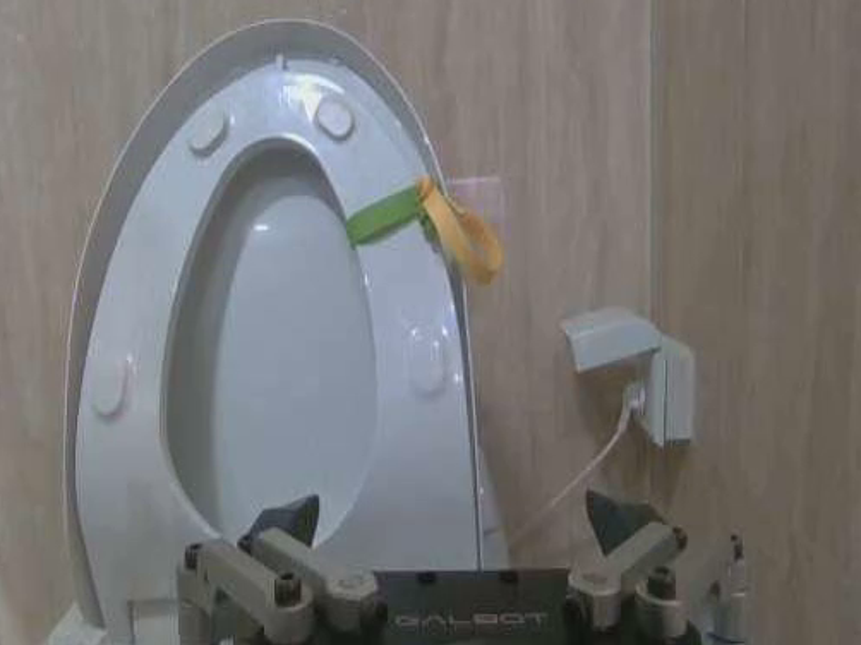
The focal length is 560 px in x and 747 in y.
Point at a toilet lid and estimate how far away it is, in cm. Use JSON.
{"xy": [259, 362], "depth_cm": 59.0}
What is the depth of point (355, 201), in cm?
54.3
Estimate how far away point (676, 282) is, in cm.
76.2
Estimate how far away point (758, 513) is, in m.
0.580
